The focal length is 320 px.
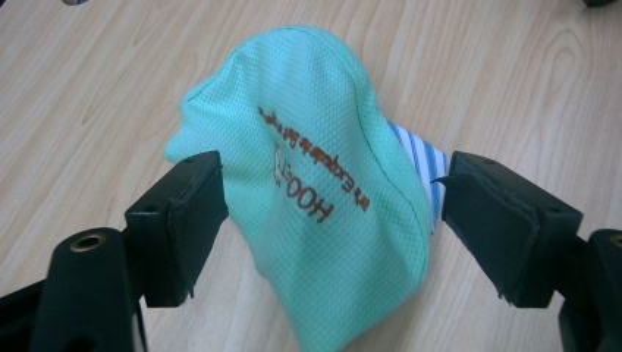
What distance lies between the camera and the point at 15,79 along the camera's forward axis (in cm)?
27.8

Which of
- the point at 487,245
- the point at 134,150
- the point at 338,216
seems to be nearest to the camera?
the point at 487,245

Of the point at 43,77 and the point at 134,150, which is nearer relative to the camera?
the point at 134,150

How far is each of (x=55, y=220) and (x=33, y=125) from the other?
9.2cm

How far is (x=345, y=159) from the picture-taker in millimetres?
140

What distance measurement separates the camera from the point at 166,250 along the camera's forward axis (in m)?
0.072

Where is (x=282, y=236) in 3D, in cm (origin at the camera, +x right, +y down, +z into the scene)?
(-1.2, 2.7, 14.0)

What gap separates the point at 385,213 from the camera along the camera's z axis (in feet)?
0.509

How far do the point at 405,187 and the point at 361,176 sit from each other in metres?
0.029

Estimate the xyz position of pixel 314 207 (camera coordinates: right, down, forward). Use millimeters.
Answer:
(2, 14, 134)

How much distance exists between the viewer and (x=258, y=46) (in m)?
0.175

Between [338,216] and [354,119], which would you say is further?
[354,119]

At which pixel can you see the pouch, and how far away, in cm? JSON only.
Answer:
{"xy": [316, 182], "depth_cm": 13.5}

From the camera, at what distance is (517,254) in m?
0.074

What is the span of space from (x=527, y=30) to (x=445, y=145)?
0.093 metres

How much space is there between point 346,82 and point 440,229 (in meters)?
0.091

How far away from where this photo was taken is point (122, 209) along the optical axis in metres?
0.213

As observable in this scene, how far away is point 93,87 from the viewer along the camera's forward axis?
0.256 meters
